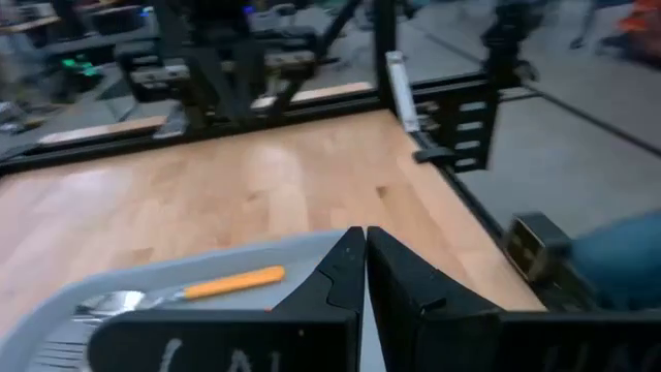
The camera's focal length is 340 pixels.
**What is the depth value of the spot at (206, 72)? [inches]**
I'd estimate 11 inches.

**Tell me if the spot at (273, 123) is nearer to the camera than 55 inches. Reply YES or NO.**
YES

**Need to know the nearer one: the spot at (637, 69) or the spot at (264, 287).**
That would be the spot at (264, 287).

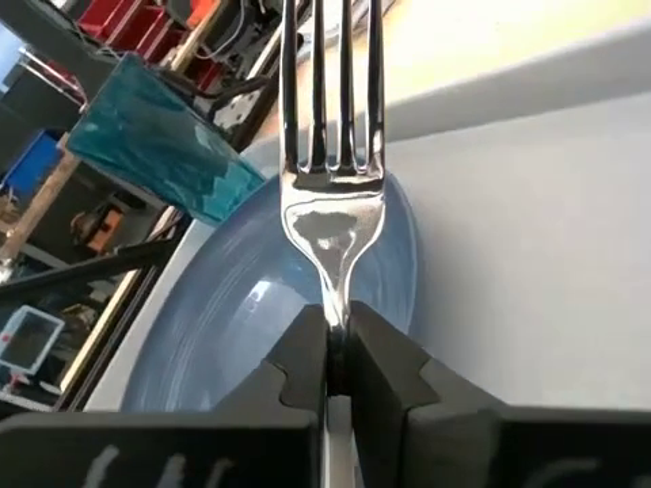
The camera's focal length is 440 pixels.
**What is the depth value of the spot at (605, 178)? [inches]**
I'd estimate 7 inches.

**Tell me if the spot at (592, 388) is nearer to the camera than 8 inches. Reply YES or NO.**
YES

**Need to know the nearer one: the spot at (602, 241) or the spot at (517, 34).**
That would be the spot at (602, 241).

